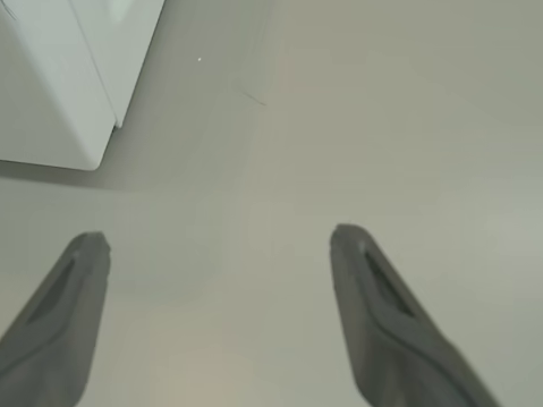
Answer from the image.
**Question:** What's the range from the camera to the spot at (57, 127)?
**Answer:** Looks like 32.3 centimetres.

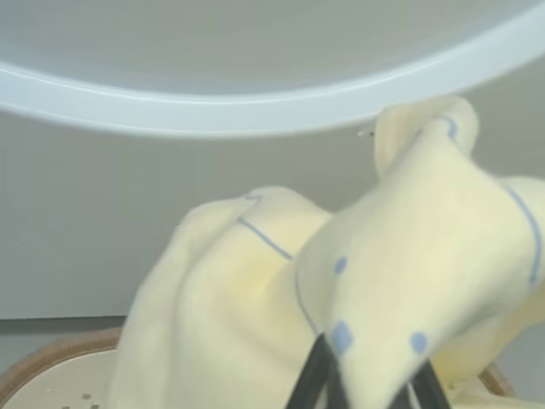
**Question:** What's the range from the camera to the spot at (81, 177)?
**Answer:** Looks like 32.6 centimetres.

